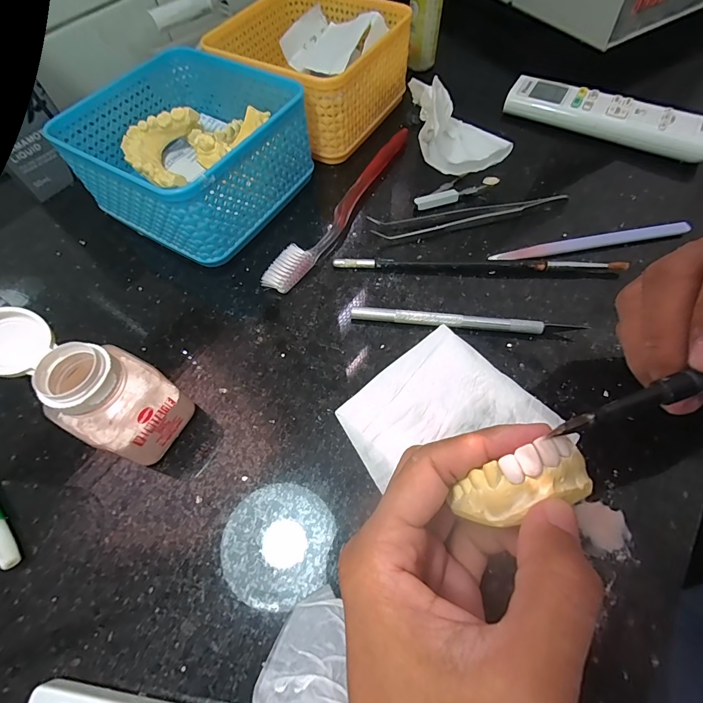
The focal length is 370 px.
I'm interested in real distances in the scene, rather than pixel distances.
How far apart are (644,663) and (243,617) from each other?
16.8 cm

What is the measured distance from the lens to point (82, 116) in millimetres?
254

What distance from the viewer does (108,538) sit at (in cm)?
18.1

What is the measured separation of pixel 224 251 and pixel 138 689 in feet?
0.76

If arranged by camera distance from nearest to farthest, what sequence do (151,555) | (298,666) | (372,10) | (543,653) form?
(543,653) → (298,666) → (151,555) → (372,10)

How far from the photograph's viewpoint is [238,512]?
0.607 feet

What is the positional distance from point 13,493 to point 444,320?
0.25 meters

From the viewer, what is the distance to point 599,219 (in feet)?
0.89

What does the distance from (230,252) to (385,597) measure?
225mm

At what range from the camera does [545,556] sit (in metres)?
0.10

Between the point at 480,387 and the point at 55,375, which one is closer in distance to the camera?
the point at 55,375

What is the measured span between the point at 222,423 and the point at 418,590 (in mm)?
134

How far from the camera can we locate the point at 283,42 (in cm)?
31.9

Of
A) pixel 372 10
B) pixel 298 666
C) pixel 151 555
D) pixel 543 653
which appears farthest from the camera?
pixel 372 10

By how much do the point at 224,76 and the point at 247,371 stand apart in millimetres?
230

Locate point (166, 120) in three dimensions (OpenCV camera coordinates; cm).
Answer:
(-13.9, -17.3, 27.9)

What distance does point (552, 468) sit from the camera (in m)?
0.13

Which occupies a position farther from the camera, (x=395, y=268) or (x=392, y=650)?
(x=395, y=268)

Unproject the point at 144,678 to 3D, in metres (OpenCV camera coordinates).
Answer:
(-0.086, 0.136, 0.155)

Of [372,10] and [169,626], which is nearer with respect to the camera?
[169,626]

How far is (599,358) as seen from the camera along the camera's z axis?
21.6 centimetres

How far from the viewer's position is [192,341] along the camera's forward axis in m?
0.23

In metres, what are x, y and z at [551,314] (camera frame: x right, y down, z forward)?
(0.125, -0.023, 0.232)
